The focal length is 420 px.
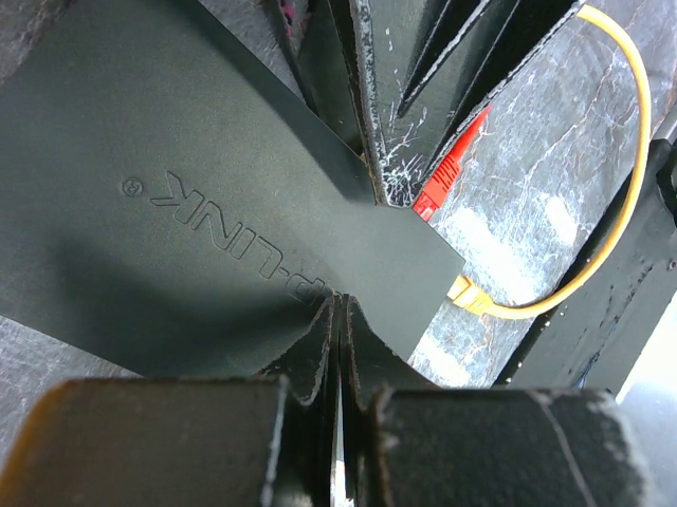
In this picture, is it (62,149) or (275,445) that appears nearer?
(275,445)

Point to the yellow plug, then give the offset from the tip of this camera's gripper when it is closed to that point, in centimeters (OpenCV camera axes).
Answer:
[471, 295], offset (6.9, 0.3, 6.9)

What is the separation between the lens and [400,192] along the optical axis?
0.445 feet

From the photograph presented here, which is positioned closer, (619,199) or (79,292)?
(79,292)

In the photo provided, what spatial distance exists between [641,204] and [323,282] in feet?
0.875

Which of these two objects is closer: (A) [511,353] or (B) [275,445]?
(B) [275,445]

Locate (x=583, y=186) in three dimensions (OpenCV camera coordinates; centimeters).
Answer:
(15.1, -4.4, 26.0)

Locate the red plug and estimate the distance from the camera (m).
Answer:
[441, 189], 0.182 m

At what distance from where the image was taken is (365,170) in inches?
5.96

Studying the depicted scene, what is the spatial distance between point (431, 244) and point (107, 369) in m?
0.129

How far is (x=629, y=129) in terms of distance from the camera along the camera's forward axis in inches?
10.89

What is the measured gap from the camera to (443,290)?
17.9 cm

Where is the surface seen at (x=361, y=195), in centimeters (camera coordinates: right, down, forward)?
(0.6, -2.2, 15.2)

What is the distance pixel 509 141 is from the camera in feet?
0.727

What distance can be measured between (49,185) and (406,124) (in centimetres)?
9.8

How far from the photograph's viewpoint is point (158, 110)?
116 millimetres

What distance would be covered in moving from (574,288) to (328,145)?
0.656ft

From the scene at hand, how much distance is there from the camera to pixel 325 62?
0.144 meters

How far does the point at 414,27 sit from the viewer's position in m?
0.104
